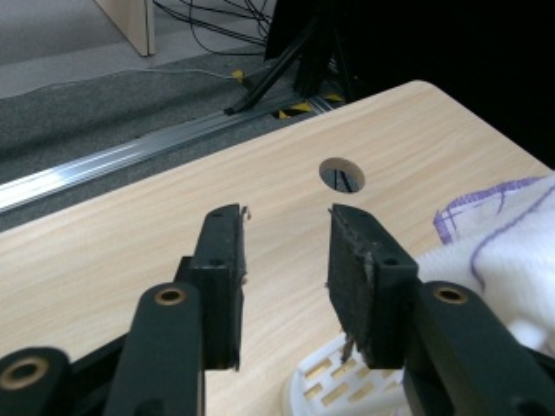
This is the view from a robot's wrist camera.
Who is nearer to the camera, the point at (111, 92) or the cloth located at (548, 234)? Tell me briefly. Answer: The closer one is the cloth located at (548, 234).
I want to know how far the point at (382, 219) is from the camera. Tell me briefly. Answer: Approximately 0.365 meters.
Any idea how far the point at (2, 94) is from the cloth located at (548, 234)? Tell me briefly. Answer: That's roughly 1.518 meters.
